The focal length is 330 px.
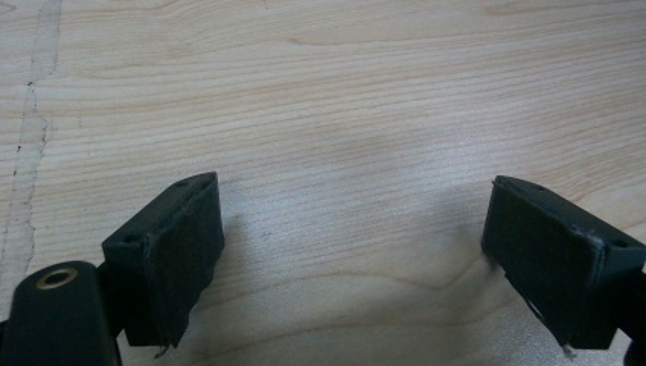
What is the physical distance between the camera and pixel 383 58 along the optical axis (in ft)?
0.459

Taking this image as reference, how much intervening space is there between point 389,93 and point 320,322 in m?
0.089

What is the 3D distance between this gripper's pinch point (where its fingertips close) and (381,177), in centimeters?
1.5

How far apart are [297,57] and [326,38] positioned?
0.016m

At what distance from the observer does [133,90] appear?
0.131 m

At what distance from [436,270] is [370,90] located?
0.239ft

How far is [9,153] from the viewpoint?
0.119 meters

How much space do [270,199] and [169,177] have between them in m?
0.036

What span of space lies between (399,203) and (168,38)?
12.0cm

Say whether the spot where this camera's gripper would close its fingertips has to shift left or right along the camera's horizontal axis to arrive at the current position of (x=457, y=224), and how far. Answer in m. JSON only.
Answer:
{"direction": "right", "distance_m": 0.036}

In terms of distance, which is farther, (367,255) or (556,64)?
(556,64)

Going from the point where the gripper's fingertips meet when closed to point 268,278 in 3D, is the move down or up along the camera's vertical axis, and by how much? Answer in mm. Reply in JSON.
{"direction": "down", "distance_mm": 22}

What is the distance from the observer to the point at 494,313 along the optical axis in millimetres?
101

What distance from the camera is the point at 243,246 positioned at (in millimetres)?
107

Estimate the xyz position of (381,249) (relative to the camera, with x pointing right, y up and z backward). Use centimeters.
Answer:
(1.9, -2.1, -10.7)

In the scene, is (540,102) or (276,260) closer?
(276,260)

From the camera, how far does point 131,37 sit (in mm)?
142

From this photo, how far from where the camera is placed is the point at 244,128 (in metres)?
0.125

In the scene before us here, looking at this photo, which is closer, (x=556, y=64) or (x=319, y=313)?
(x=319, y=313)

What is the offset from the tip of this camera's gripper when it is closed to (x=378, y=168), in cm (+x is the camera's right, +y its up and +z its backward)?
(1.0, 1.3, -0.5)

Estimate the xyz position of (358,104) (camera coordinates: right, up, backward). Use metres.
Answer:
(0.014, 0.031, -0.130)

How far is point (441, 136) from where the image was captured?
12.5 cm

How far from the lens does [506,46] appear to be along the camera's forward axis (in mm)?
143

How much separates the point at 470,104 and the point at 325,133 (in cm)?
5.9

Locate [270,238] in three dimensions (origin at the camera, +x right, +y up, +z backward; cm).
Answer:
(-1.7, -1.8, -10.8)
